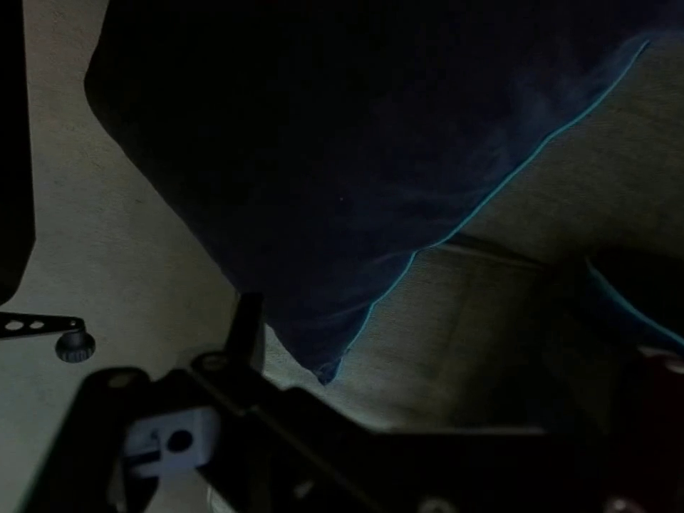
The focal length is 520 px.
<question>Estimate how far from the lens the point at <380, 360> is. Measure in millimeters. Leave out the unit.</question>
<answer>623</answer>
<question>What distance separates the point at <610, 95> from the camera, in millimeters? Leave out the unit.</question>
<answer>463</answer>
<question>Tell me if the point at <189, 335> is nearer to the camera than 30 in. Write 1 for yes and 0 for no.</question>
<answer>0</answer>
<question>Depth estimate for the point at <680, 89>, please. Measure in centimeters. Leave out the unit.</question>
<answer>44.1</answer>
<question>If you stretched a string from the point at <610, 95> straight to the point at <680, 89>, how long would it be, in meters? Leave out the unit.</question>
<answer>0.048</answer>
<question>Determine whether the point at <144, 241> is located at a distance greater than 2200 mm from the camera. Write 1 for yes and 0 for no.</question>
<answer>0</answer>
